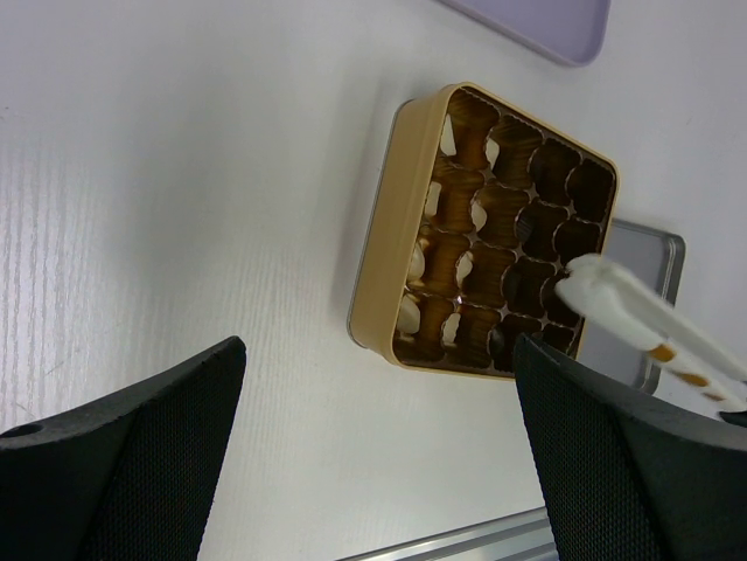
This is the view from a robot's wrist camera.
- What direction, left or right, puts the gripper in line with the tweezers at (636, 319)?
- right
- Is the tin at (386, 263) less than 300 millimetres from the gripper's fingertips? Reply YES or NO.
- YES
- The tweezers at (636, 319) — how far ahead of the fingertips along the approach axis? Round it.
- approximately 4 centimetres
